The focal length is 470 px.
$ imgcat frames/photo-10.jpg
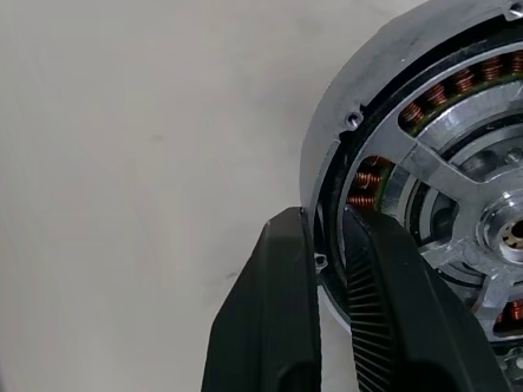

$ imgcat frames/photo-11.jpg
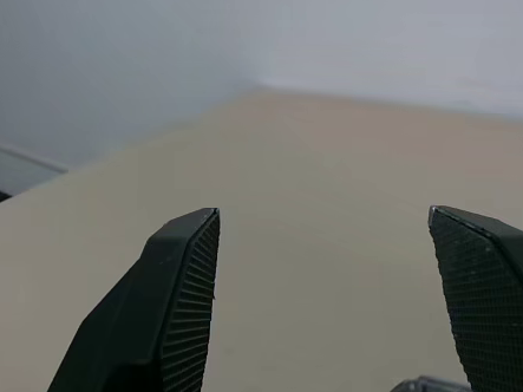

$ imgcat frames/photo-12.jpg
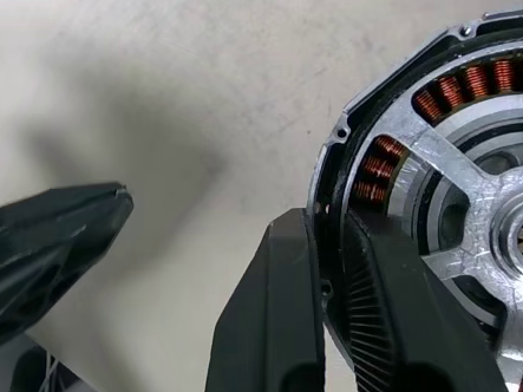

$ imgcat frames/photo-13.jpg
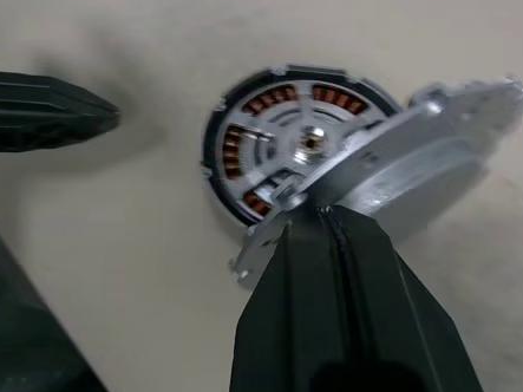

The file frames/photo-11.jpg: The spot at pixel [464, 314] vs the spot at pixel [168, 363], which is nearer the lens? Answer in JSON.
{"value": "spot at pixel [168, 363]"}
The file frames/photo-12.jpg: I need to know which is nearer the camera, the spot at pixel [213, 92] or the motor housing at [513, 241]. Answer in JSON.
{"value": "motor housing at [513, 241]"}
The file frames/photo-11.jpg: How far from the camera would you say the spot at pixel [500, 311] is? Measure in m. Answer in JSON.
{"value_m": 0.072}
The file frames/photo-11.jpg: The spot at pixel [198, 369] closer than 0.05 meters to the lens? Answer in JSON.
{"value": false}
